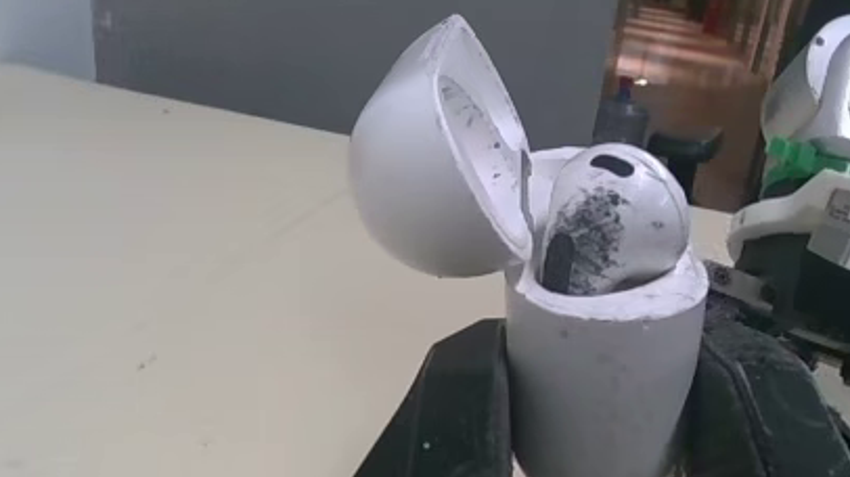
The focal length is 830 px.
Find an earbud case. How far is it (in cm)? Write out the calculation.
Pixel: (449, 183)
Endpoints: (363, 112), (677, 434)
Size in the image = √((677 - 363)² + (434 - 112)²) = 450 px
Actual size ≈ 4.3 cm
Distance from the camera = focal length · actual size / size in the image = 830 · 4.3 / 450 = 7.9 cm
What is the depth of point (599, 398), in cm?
7.8
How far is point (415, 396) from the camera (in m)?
0.075
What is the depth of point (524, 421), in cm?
8.3
